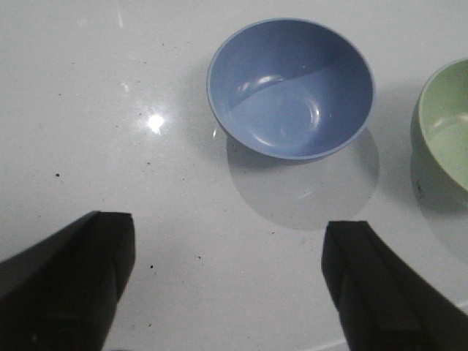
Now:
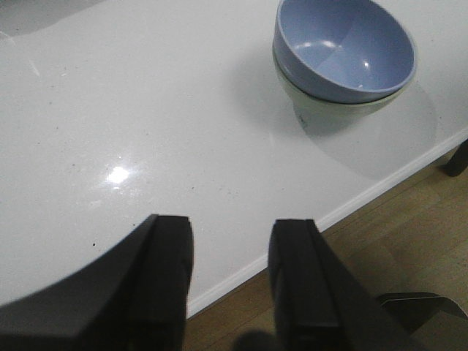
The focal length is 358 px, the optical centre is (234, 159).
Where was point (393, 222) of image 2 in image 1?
hidden
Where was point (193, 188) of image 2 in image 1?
[274, 228]
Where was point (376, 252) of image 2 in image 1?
hidden
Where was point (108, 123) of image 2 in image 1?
[196, 120]
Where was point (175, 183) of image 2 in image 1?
[255, 216]
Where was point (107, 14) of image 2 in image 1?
out of view
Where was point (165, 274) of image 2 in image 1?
on the gripper
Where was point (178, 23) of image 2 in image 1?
hidden
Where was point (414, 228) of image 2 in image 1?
hidden
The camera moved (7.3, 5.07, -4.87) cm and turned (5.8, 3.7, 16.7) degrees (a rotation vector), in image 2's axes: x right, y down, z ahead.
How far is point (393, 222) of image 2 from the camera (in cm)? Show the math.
In image 1: hidden, so can't triangulate
Depth: about 108.6 cm
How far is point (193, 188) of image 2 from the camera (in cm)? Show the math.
In image 1: (274, 228)
Lens distortion: small
With the camera's turn undone = (274, 228) rotated by (-5.8, -3.7, -16.7) degrees = (275, 254)
Shift in x = 275 - 193 = 82 px
Pixels from centre = 275 - 234 = 41 px
Depth = (focal length * move right - pixels from centre * move ahead) / shift = (358 * 7.3 - 41 * (-4.87)) / 82 = (2613.4 - (-199.67)) / 82 = 2813.07 / 82 = 34.3 cm
